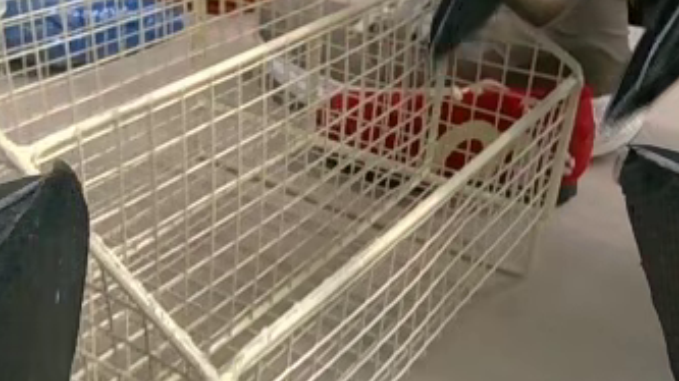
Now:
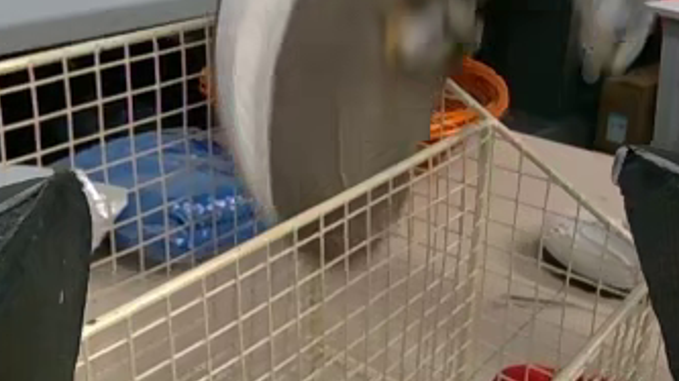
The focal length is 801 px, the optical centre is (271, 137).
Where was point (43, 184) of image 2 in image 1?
on the gripper
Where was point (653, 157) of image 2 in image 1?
on the gripper
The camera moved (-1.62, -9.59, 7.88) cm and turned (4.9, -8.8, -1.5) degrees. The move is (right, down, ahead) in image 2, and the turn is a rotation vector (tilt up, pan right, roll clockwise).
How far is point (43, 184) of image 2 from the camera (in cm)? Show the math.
In image 1: it moves with the camera, so can't triangulate
Depth ≈ 8.6 cm
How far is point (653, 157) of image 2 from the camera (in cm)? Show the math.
In image 1: it moves with the camera, so can't triangulate
Depth ≈ 9.5 cm
